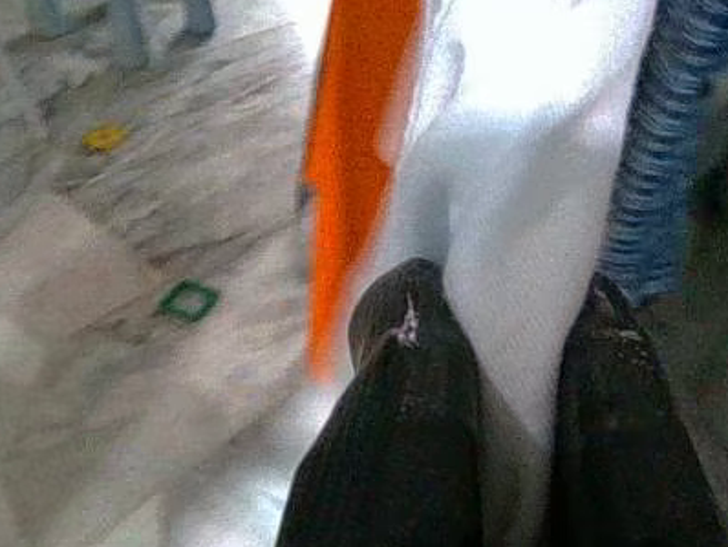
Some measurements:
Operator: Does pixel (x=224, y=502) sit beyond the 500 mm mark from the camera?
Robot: Yep
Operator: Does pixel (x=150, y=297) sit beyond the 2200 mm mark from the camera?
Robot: Nope
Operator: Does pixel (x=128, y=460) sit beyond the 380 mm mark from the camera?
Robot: Yep
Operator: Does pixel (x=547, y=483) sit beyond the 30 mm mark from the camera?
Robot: Yep
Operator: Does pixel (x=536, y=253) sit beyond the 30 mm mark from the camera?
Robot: Yep
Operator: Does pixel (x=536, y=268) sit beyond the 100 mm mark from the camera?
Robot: Nope
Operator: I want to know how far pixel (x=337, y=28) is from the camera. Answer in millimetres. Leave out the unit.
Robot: 573
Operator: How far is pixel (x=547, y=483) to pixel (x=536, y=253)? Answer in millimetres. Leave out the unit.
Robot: 22
